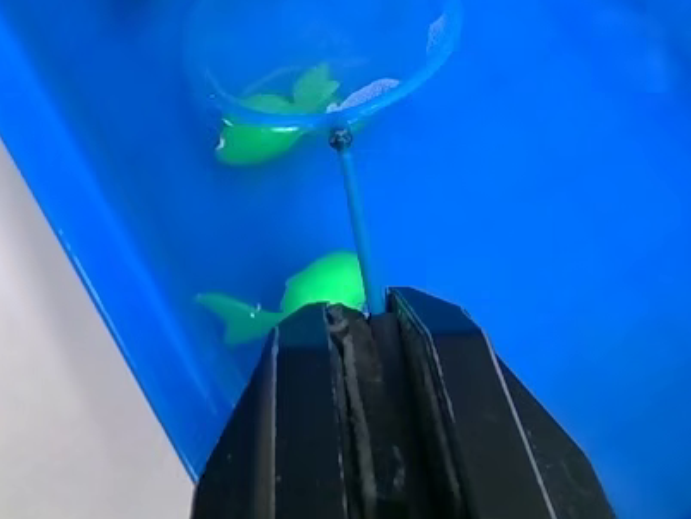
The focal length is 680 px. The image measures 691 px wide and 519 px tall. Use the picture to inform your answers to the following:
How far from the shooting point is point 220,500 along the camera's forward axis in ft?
0.20

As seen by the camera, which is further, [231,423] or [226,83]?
[226,83]

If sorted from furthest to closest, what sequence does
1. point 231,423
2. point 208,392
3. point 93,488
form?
point 93,488 → point 208,392 → point 231,423

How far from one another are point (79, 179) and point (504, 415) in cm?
8.6

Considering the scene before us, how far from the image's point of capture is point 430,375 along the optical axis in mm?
69

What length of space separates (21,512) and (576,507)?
6.13 inches

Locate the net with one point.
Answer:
(327, 43)

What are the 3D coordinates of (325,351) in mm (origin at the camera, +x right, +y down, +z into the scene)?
(-2, 10, 73)

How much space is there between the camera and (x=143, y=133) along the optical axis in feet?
0.57

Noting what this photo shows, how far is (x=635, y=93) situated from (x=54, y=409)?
0.18m

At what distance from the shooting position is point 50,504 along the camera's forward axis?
168 mm

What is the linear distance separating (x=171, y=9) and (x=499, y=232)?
0.350ft

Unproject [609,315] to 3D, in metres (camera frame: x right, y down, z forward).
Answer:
(0.070, 0.015, 0.181)

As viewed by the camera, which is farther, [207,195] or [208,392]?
[207,195]

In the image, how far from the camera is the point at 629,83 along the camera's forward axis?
0.20 m

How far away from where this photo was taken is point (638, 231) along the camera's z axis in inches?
7.39

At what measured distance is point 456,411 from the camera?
0.07m

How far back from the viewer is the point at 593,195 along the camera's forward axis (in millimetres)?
189
